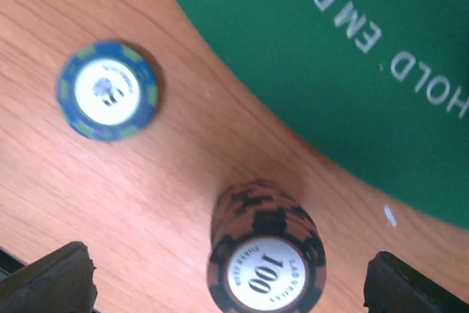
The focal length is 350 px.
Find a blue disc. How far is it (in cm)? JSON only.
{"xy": [106, 87], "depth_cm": 14.0}
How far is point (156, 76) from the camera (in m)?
0.145
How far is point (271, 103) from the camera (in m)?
0.145
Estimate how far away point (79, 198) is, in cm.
15.3
